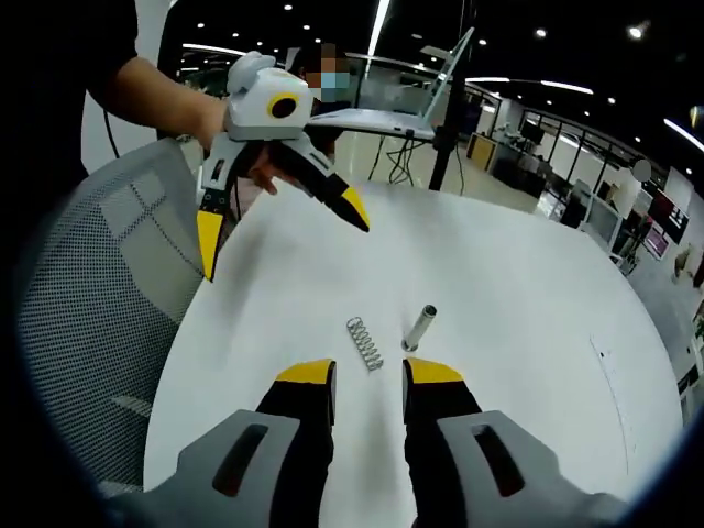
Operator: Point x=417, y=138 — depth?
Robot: ~390 millimeters
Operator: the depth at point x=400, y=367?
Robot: ~194 millimeters
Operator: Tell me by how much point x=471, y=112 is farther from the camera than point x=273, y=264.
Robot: ~4204 millimeters
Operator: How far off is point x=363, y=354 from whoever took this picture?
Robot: ~199 millimeters
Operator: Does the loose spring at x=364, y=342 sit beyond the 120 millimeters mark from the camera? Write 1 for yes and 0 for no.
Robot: 1
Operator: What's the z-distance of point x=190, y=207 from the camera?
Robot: ~239 millimeters
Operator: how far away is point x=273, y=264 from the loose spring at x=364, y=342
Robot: ~148 millimeters
